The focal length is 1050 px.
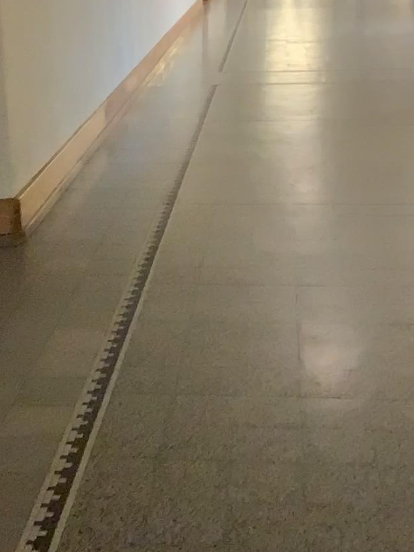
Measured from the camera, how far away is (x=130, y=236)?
4894 millimetres

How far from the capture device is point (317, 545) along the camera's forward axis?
258 centimetres

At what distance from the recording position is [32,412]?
3234 millimetres

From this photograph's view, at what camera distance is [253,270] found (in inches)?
173

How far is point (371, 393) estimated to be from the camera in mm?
3339

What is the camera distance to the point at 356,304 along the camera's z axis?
4.03 meters

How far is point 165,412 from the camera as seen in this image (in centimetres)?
322

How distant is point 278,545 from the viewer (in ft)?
8.48
